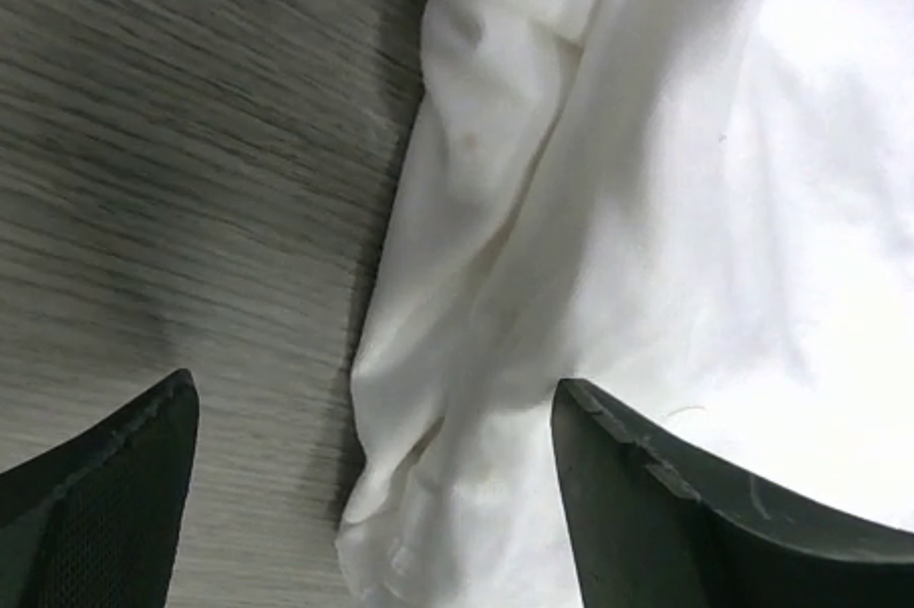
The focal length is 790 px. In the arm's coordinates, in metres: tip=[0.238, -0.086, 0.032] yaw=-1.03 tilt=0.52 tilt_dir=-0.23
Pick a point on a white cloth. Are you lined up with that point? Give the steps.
White cloth: pixel (721, 178)
Where the gripper would land: (340, 328)
Error right in the image: about 0.061 m
Error up in the image: about 0.038 m
Image right, in the arm's axes = (cos(yaw), sin(yaw)) = (cos(-1.03), sin(-1.03)) = (0.515, -0.857)
Image up, in the arm's axes = (-sin(yaw), cos(yaw)) = (0.857, 0.515)
Move = error right * image right + error up * image up = 0.061 * (0.515, -0.857) + 0.038 * (0.857, 0.515) = (0.064, -0.033) m
Goal = tip + move = (0.238, -0.086) + (0.064, -0.033) = (0.302, -0.119) m
Distance to move = sqrt(0.064^2 + (-0.033)^2) = 0.072 m
Lined up (within 0.02 m)? 0.072 >= 0.02, so no
